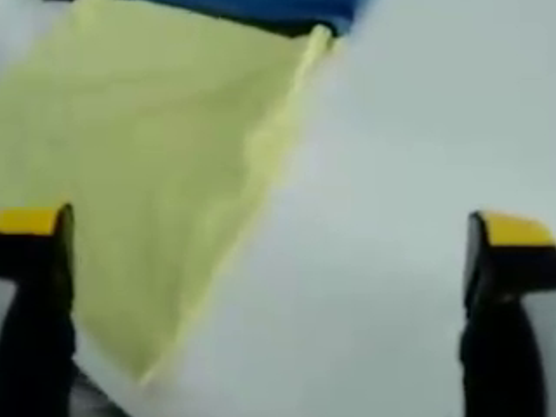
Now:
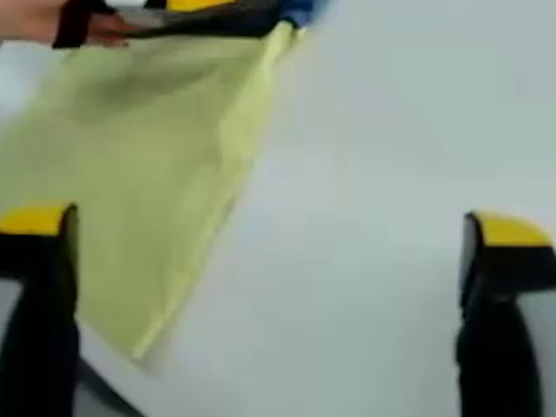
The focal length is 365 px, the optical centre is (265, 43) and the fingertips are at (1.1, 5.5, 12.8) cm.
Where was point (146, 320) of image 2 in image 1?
[153, 339]
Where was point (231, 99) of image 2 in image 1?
[259, 101]
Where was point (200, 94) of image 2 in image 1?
[224, 91]
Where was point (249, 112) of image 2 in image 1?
[277, 118]
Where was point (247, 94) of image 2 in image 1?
[277, 98]
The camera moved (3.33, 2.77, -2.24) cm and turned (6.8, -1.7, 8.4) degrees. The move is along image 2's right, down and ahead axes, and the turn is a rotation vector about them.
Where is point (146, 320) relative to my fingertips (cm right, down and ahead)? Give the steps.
Match in image 1: (153, 339)
Lens distortion: too large to triangulate
Depth ≈ 13.8 cm
Right of the camera ≈ -6.0 cm
Down from the camera ≈ 14.0 cm
Offset = (right, down, depth) − fingertips = (-6.0, 14.0, 13.8) − (1.1, 5.5, 12.8) = (-7.1, 8.5, 1.0) cm
Would closing now pinch that exact spot? no
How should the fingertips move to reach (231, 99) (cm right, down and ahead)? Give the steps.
Match in image 1: (259, 101)
Lens distortion: small
Without the rotation = (259, 101) rotated by (-6.8, 1.7, -8.4) degrees = (282, 146)
Parallax in x = 282 − 231 = 51 px
Pixels from centre = 282 − 265 = 17 px
Depth = (focal length × move right − pixels from centre × move ahead) / parallax = (365 × 3.33 − 17 × (-2.24)) / 51 = (1215.45 − (-38.08)) / 51 = 1253.53 / 51 = 24.6 cm
Right of the camera = (x − centre x) × depth / focal length = (231 − 265) × 24.6 / 365 = -2.3 cm
Down from the camera = (y − centre y) × depth / focal length = (99 − 43) × 24.6 / 365 = 3.8 cm
Offset = (right, down, depth) − fingertips = (-2.3, 3.8, 24.6) − (1.1, 5.5, 12.8) = (-3.4, -1.7, 11.8) cm
Would closing now pinch that exact spot? no
